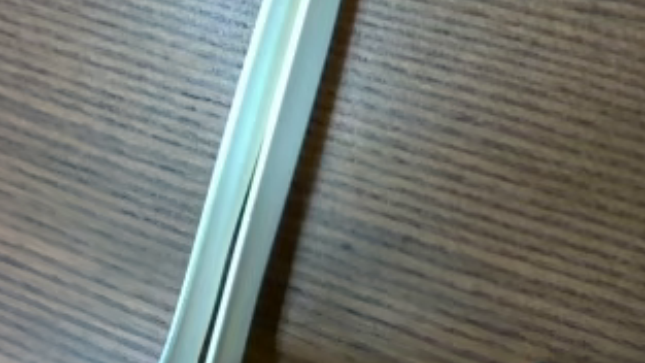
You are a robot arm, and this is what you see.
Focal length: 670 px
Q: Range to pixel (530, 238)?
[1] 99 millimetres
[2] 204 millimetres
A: 1
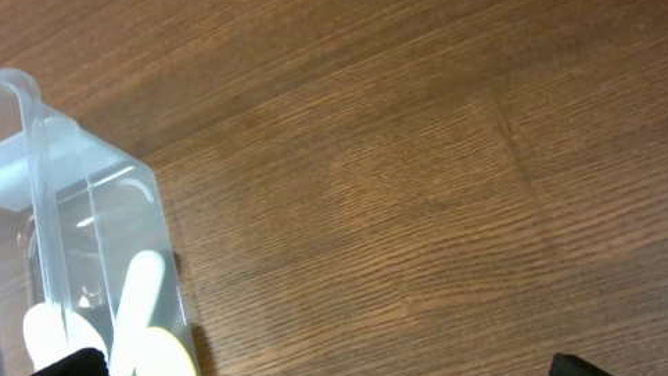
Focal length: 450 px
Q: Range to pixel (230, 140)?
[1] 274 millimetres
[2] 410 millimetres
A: 1
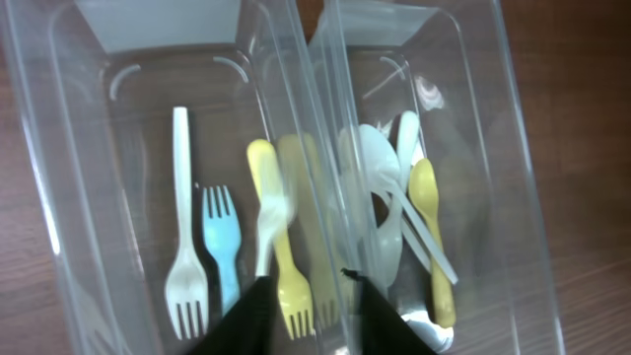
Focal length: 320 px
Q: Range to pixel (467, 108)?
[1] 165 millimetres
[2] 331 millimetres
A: 2
